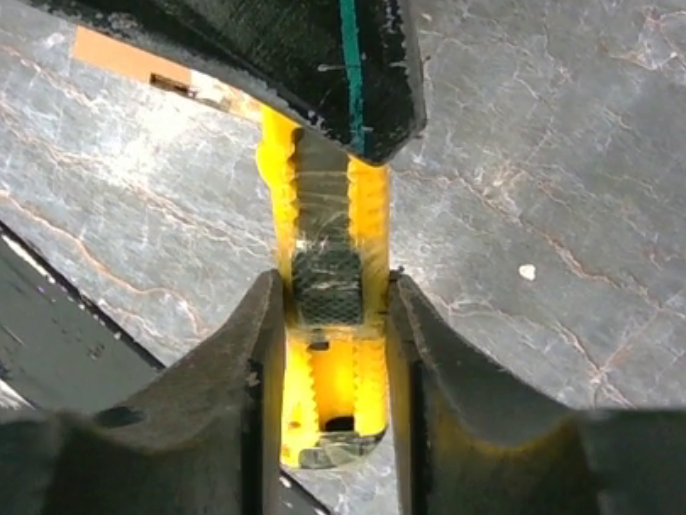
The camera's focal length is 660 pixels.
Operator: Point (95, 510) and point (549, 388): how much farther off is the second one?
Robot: ~9.7 in
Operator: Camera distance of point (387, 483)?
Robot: ~12.6 in
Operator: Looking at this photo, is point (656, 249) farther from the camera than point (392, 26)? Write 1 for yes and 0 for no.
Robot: 1
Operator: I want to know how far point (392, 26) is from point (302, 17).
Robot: ~0.5 in
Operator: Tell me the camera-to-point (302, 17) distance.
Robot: ~3.6 in
